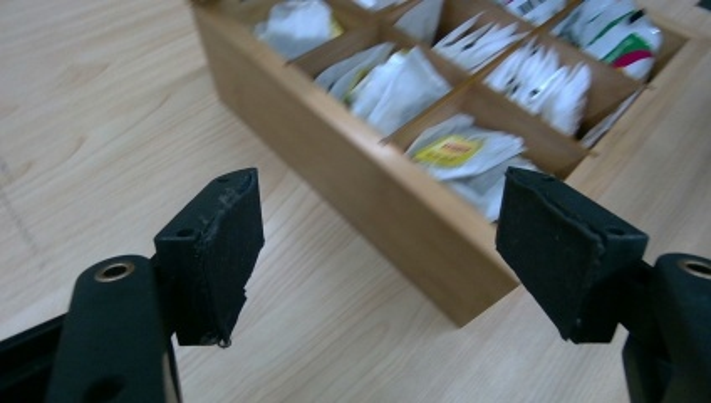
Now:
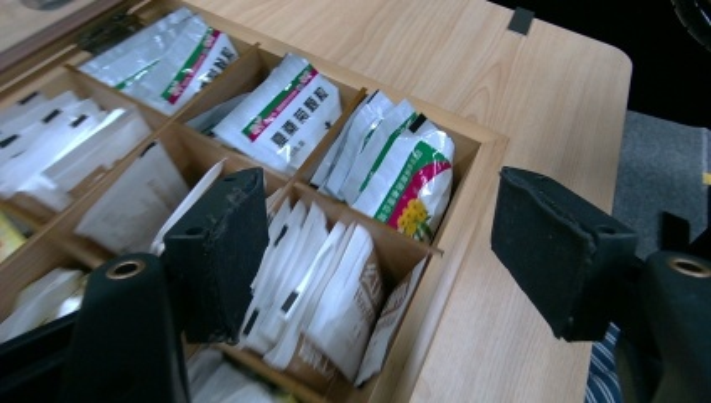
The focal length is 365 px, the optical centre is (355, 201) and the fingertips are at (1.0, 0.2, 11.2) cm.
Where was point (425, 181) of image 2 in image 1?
[632, 60]
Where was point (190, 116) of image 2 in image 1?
out of view
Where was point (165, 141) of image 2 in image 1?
out of view
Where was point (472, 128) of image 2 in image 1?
[683, 28]
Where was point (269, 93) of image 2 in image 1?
out of view
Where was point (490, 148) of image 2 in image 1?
[698, 43]
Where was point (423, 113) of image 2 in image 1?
[643, 9]
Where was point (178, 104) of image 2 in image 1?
out of view
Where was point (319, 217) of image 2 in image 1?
[554, 56]
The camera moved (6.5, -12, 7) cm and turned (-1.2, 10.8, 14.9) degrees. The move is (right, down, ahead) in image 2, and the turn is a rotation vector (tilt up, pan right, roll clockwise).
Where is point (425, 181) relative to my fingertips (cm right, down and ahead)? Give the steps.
Same point in image 1: (632, 60)
Lens distortion: small
With the camera's turn undone = (632, 60) rotated by (1.2, -10.8, -14.9) degrees = (499, 14)
Parallax in y = 14 - 181 = -167 px
Pixels from centre = 14 - 201 = -187 px
Depth = (focal length · move down - pixels from centre · move ahead) / parallax = (365 · (-12) - (-187) · 7) / (-167) = (-4380 - (-1309)) / (-167) = -3071 / (-167) = 18.4 cm
Right of the camera = (x - centre x) · depth / focal length = (425 - 355) · 18.4 / 365 = 3.5 cm
Down from the camera = (y - centre y) · depth / focal length = (181 - 201) · 18.4 / 365 = -1.0 cm
Offset = (right, down, depth) - fingertips = (3.5, -1.0, 18.4) - (1.0, 0.2, 11.2) = (2.5, -1.2, 7.2) cm
Between the fingers? no
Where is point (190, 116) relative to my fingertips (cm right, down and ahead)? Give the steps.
Same point in image 1: out of view, so can't triangulate
Depth ≈ 18.3 cm
Right of the camera = (x - centre x) · depth / focal length = (190 - 355) · 18.3 / 365 = -8.3 cm
Down from the camera = (y - centre y) · depth / focal length = (116 - 201) · 18.3 / 365 = -4.3 cm
Offset = (right, down, depth) - fingertips = (-8.3, -4.3, 18.3) - (1.0, 0.2, 11.2) = (-9.3, -4.5, 7.1) cm
Between the fingers? no
